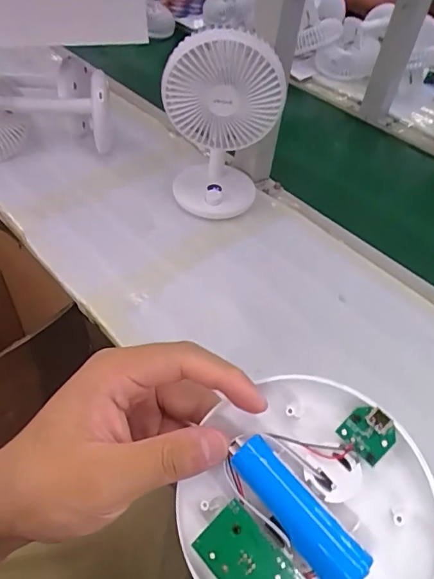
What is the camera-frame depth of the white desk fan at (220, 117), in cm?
52.7
